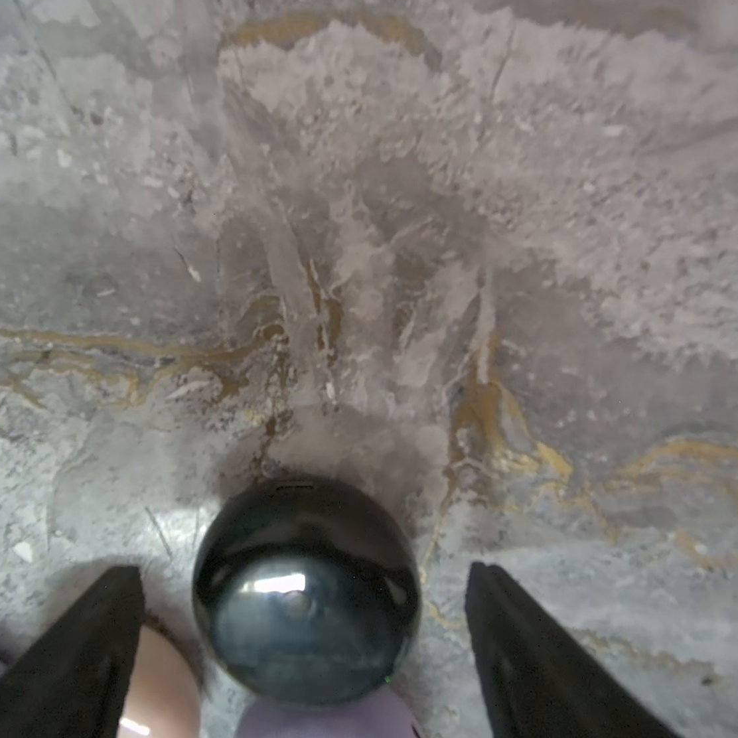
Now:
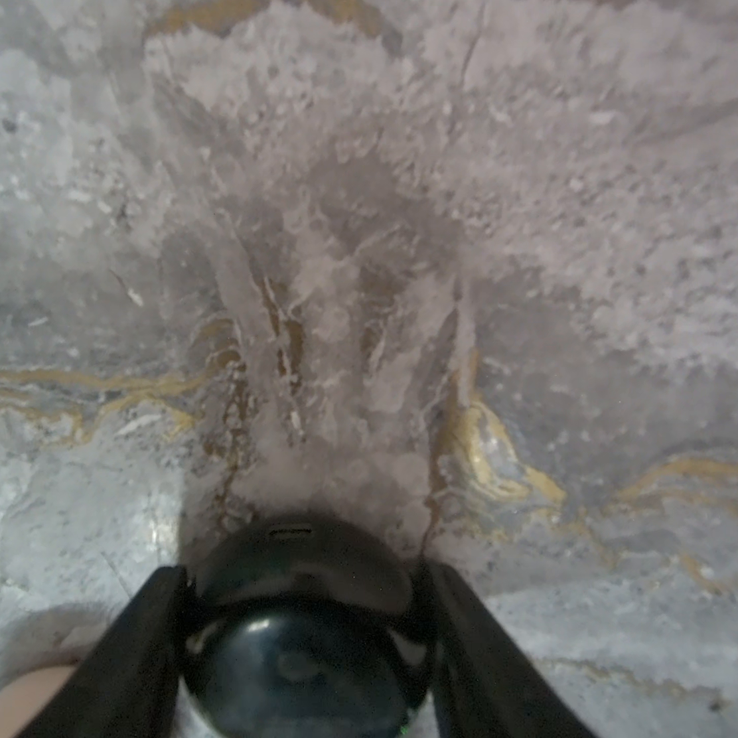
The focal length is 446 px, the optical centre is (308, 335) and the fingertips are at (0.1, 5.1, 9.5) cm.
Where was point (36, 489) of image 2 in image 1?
[91, 446]
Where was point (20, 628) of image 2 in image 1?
[63, 578]
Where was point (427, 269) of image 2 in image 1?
[454, 257]
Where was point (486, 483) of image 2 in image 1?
[500, 456]
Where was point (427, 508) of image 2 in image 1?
[445, 478]
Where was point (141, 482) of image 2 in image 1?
[186, 443]
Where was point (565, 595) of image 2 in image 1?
[569, 566]
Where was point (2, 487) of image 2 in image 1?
[60, 443]
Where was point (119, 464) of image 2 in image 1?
[167, 426]
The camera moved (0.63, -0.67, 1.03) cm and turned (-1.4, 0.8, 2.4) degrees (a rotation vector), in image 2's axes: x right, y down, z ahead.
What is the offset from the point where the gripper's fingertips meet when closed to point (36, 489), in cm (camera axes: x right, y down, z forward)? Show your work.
Match in image 1: (91, 446)
Lens distortion: small
Corrected for the turn = (91, 446) rotated by (1.4, -0.8, -2.4) degrees = (89, 444)
Disparity in x = 89 - 36 = 53 px
Pixels from centre = 89 - 308 = -219 px
Depth = (focal length × move right - pixels from centre × move ahead) / disparity = (446 × 0.63 - (-219) × 1.03) / 53 = (280.98 - (-225.57)) / 53 = 506.55 / 53 = 9.6 cm
Right of the camera ≈ -5.8 cm
Down from the camera ≈ 3.1 cm
From the fingertips = (right, down, depth) - fingertips = (-5.8, 3.1, 9.6) - (0.1, 5.1, 9.5) = (-5.9, -2.0, 0.1) cm
Between the fingers? no
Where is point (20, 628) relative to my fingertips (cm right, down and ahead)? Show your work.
Match in image 1: (63, 578)
Lens distortion: small
Corrected for the turn = (63, 578) rotated by (1.4, -0.8, -2.4) degrees = (68, 576)
Disparity in y = 576 - 628 = -52 px
Pixels from centre = 576 - 335 = 241 px
Depth = (focal length × move down - pixels from centre × move ahead) / disparity = (446 × (-0.67) - 241 × 1.03) / (-52) = (-298.82 - 248.23) / (-52) = -547.05 / (-52) = 10.5 cm
Right of the camera ≈ -6.8 cm
Down from the camera ≈ 6.5 cm
From the fingertips = (right, down, depth) - fingertips = (-6.8, 6.5, 10.5) - (0.1, 5.1, 9.5) = (-6.9, 1.4, 1.0) cm
Between the fingers? no
